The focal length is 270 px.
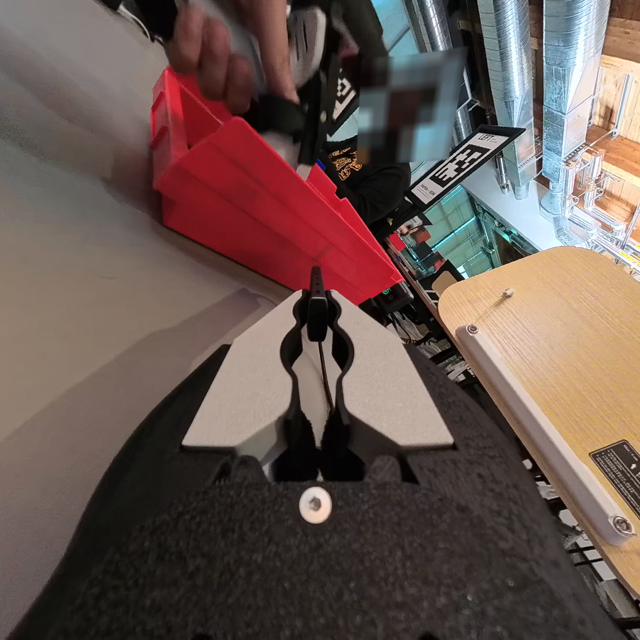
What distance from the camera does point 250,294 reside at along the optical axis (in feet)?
0.833

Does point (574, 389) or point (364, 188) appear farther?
point (364, 188)

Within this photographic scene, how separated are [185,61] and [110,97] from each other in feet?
0.537

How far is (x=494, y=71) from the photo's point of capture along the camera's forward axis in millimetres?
3196

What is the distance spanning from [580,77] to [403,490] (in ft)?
13.931

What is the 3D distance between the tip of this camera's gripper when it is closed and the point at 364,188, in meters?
1.158

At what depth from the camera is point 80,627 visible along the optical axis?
1.46 inches

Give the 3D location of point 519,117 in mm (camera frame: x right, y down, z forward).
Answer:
(2577, -2620, 3468)

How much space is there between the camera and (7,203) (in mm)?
132

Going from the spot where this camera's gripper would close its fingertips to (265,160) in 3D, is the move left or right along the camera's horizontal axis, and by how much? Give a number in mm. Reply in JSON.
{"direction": "left", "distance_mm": 38}

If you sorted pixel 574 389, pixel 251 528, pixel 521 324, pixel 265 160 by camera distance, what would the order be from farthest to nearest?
pixel 521 324 > pixel 574 389 > pixel 265 160 > pixel 251 528

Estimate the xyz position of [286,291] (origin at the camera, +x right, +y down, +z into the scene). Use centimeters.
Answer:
(-3.9, -3.4, 31.8)

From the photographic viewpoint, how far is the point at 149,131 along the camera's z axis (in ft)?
0.950

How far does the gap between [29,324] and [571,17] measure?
390.1 centimetres

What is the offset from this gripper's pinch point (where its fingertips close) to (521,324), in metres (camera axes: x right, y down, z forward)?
(0.246, 0.021, 0.174)

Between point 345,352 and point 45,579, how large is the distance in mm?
112

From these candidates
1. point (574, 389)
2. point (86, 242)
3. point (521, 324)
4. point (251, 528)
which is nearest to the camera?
point (251, 528)

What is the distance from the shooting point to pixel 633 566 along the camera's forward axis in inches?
8.34

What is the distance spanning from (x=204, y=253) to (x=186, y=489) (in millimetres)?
216

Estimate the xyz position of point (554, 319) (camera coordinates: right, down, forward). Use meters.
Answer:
(0.282, -0.001, 0.322)

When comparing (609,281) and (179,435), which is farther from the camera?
(609,281)

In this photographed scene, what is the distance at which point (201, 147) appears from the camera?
0.563ft

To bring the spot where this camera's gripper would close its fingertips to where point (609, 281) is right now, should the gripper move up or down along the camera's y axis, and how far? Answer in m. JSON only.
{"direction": "up", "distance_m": 0.033}

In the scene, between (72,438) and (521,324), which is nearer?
(72,438)

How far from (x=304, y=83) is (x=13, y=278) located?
22.4 centimetres

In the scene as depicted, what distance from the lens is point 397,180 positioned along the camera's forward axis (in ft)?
3.714

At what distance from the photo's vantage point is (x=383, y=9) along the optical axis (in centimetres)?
387.9
